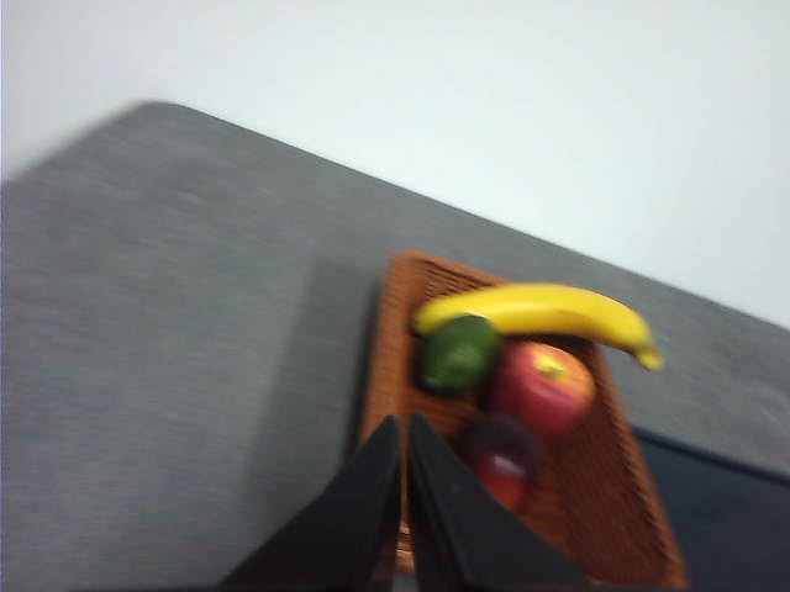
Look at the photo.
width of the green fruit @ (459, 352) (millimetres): 50
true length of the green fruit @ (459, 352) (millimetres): 72
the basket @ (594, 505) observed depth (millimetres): 383
